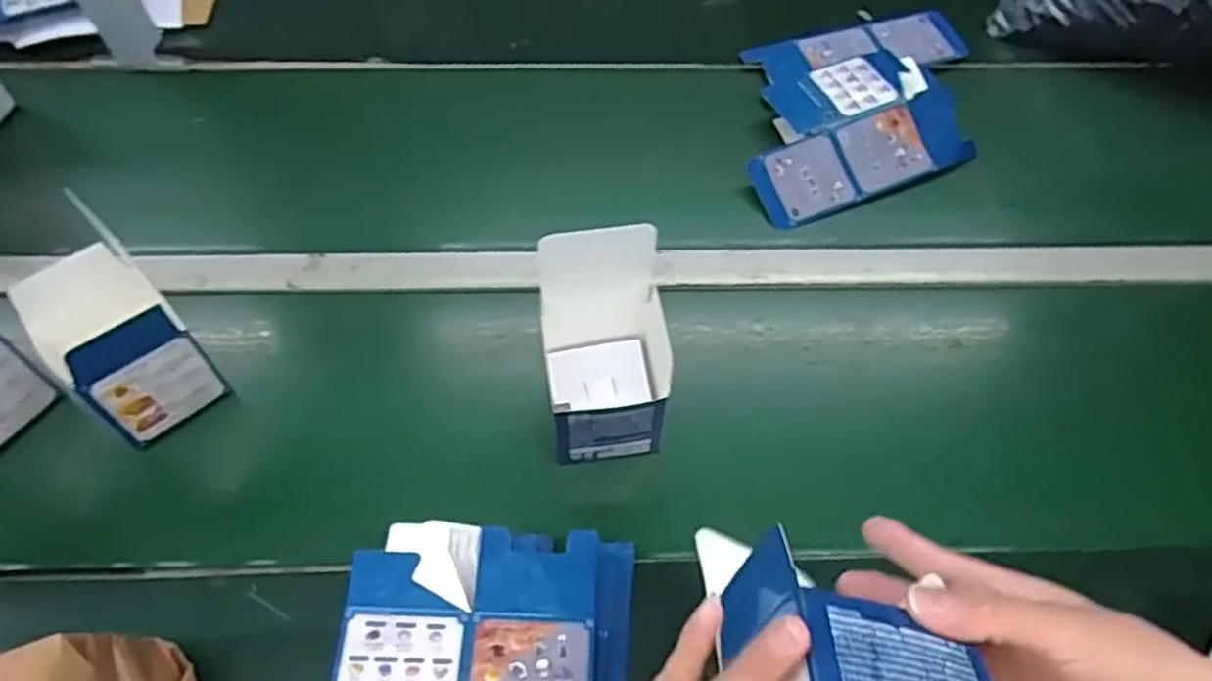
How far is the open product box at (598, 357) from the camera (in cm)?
57.7
